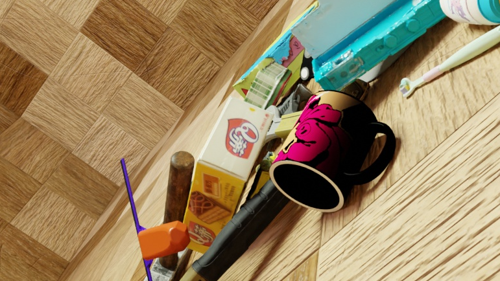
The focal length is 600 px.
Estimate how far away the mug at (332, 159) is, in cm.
60.5
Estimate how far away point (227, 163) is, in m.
0.752
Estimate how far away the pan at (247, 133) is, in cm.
115.6
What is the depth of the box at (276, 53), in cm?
116.0
